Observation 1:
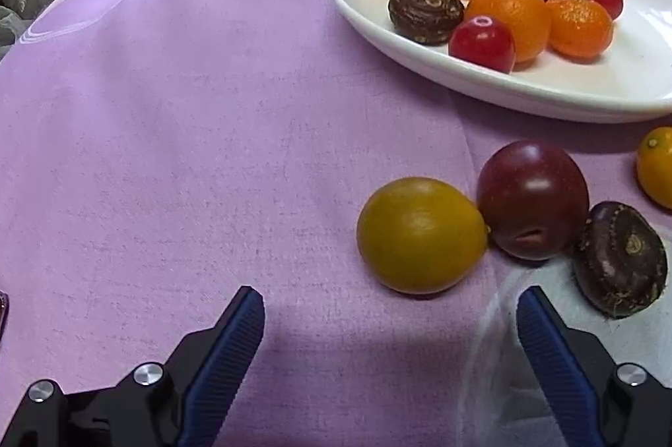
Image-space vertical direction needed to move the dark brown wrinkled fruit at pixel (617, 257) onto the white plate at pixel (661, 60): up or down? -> Up.
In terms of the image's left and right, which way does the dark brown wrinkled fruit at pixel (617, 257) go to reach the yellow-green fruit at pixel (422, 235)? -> Left.
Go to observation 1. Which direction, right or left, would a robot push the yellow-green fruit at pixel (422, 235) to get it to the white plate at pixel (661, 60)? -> Right.
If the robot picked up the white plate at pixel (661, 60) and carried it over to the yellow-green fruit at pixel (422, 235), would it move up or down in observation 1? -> Down.
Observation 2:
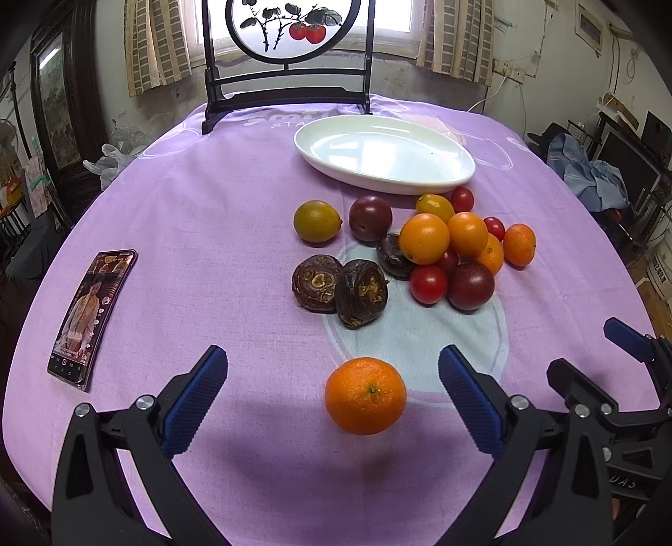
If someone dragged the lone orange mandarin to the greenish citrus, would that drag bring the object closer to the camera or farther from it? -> Farther.
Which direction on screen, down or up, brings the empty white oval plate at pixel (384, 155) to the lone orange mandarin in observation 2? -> Down.
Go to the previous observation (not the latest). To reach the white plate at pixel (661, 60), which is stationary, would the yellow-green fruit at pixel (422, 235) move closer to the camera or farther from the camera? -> Farther.
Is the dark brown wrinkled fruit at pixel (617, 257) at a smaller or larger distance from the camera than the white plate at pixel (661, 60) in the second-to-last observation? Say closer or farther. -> Closer.
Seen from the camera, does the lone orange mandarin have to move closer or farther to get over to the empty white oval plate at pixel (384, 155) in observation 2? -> Farther.
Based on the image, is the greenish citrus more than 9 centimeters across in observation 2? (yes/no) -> No.
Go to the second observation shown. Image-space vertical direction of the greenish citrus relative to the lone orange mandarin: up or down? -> Up.
